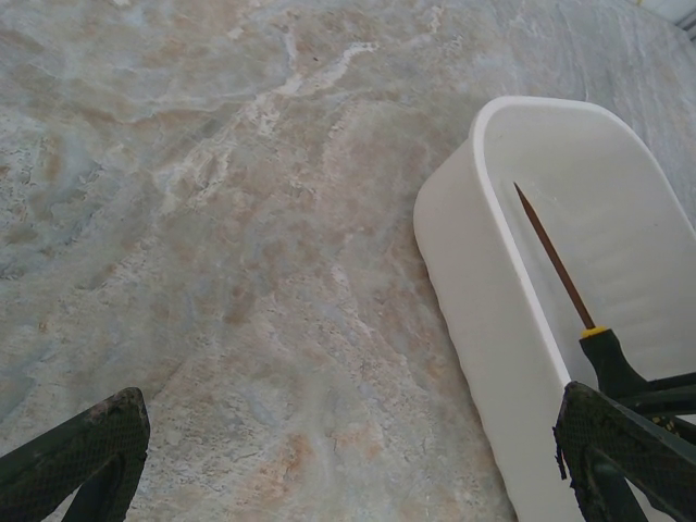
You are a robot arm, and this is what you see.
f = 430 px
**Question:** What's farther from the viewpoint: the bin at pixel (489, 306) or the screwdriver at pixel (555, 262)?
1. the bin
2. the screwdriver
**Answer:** 2.

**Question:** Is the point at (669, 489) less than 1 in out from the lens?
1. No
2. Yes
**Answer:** 1.

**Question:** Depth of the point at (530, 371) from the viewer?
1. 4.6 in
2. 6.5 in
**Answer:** 2.

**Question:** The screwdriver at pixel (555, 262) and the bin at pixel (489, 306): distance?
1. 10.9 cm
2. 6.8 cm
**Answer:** 1.

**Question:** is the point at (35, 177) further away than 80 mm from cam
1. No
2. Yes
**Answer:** 2.

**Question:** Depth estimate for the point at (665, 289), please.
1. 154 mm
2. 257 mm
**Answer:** 2.

